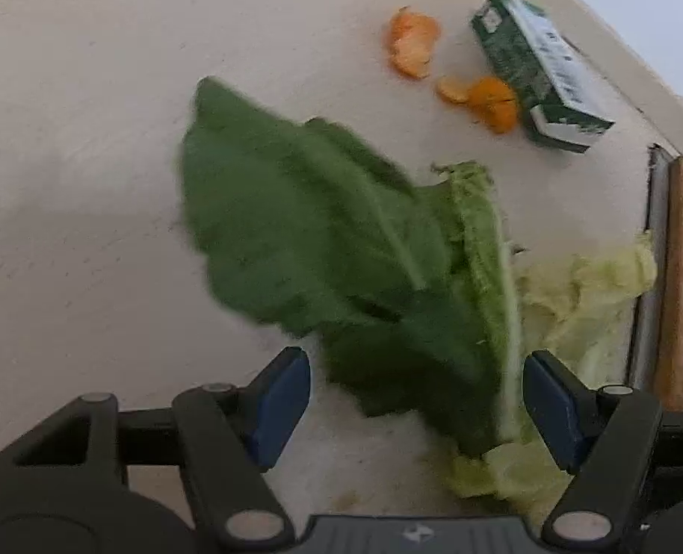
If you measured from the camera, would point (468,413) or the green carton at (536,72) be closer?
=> Pretty sure it's point (468,413).
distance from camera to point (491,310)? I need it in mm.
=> 188 mm.
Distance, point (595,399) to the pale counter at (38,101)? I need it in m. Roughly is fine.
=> Somewhere around 0.23 m.
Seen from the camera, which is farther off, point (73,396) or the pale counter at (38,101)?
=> The pale counter at (38,101) is further away.
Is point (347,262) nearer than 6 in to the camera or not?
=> no
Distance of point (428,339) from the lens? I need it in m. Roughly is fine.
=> Somewhere near 0.19 m.
